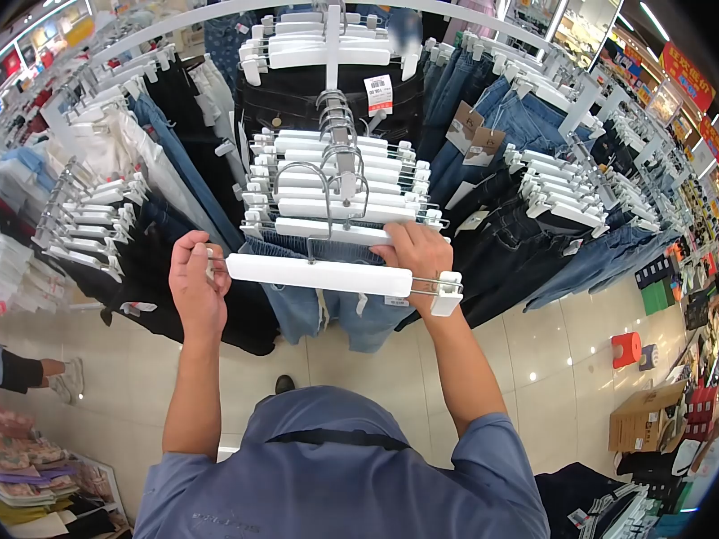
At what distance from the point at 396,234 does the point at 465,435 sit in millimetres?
303

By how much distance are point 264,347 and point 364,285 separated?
114.3cm

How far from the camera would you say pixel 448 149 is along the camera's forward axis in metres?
0.684

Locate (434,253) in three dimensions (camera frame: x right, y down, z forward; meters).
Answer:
(0.093, -0.020, 0.332)

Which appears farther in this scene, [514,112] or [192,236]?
[514,112]

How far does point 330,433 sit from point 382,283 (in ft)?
0.787

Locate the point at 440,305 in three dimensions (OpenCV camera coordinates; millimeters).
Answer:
(85, 37, 278)

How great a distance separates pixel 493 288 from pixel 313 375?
38.72 inches

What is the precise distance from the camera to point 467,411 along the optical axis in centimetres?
33.7

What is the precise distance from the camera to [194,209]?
1.958ft

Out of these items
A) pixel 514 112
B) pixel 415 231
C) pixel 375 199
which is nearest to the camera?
pixel 415 231

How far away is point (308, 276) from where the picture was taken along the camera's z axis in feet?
0.887

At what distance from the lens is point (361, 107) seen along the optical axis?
0.441 metres

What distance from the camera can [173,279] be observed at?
27.0 cm

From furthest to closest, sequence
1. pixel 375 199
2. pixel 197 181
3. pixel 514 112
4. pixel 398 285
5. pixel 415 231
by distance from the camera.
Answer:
pixel 197 181 > pixel 514 112 > pixel 375 199 > pixel 415 231 > pixel 398 285

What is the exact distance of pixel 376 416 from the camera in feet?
1.379

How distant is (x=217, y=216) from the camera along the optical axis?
722mm

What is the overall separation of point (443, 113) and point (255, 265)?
2.542 ft

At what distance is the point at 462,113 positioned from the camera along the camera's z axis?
57.0 cm

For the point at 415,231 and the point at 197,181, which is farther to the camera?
the point at 197,181

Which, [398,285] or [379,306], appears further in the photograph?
[379,306]

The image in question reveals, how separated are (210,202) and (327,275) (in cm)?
57.5

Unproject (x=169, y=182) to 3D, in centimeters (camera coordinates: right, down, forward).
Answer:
(-41.0, -19.5, 47.3)
